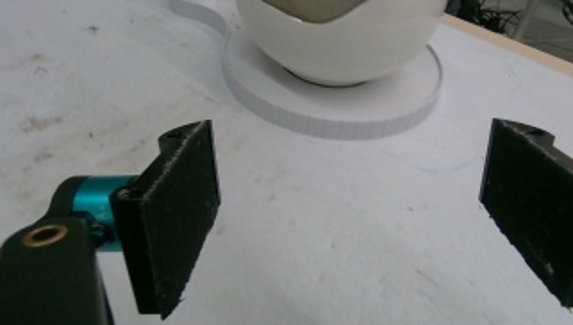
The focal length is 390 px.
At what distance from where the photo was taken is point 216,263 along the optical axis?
182 mm

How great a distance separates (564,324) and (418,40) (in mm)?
166

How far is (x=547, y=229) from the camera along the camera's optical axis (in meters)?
0.08

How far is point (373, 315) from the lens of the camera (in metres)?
0.17

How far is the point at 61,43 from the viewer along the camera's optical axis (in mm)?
305

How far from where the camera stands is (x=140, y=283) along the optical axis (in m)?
0.08

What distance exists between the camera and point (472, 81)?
30.5cm

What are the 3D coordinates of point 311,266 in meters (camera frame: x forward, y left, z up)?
(0.182, -0.012, -0.049)

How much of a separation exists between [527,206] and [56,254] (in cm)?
9.9

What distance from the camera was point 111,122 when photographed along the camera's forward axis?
0.25 m

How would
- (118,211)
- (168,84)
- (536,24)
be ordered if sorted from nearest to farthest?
(118,211) → (168,84) → (536,24)

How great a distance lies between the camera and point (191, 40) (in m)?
0.32

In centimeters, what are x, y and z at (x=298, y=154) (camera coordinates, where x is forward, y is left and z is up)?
(23.5, -0.8, 0.5)

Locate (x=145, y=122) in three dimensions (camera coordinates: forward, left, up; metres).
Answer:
(0.248, 0.087, 0.025)

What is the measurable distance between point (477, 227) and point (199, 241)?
0.16 metres

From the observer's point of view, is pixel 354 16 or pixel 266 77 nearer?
pixel 354 16

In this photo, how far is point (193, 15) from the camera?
34.1 cm

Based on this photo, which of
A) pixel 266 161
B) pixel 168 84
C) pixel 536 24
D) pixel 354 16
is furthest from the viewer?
pixel 536 24

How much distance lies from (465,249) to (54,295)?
0.18 meters

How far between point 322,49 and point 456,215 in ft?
0.39

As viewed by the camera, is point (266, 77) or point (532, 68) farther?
point (532, 68)

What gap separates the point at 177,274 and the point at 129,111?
190 mm

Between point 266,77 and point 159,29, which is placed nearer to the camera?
point 266,77
